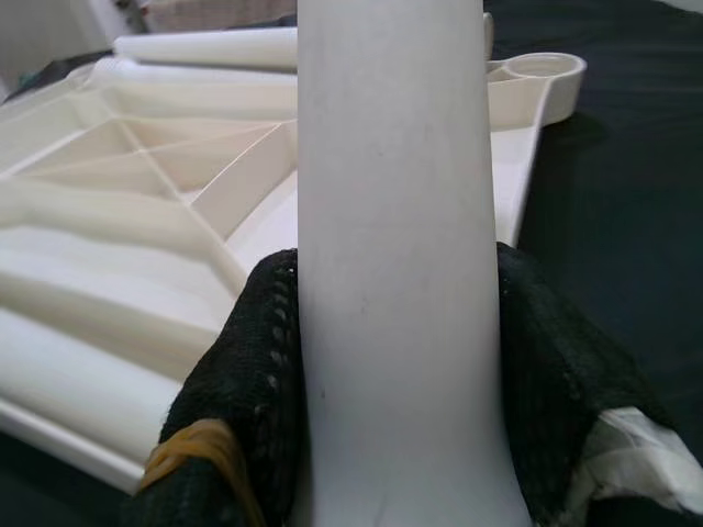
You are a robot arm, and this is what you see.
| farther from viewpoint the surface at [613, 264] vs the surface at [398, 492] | The surface at [613, 264]. |
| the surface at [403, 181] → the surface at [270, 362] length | 0.034 meters. |
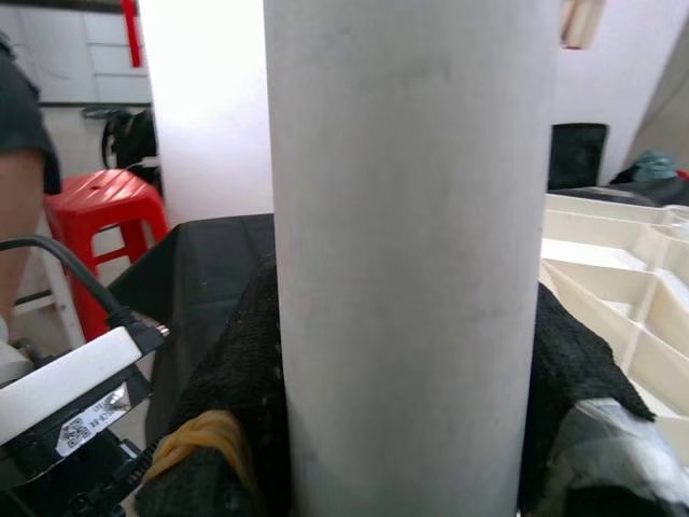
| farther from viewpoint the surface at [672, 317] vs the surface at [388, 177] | The surface at [672, 317]. |
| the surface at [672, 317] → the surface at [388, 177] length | 0.389 meters. |
